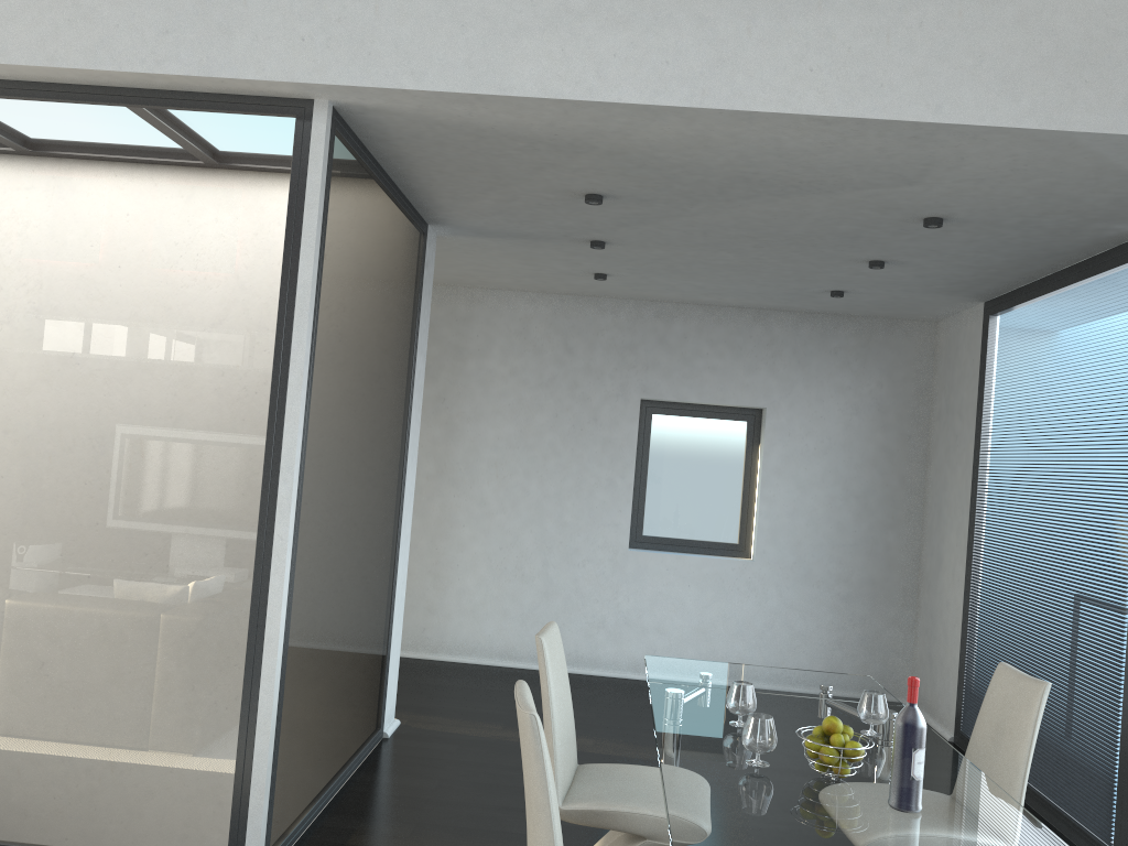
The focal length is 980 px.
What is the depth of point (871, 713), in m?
3.089
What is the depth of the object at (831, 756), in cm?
264.5
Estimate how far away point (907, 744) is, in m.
2.406
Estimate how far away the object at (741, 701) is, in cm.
311.5
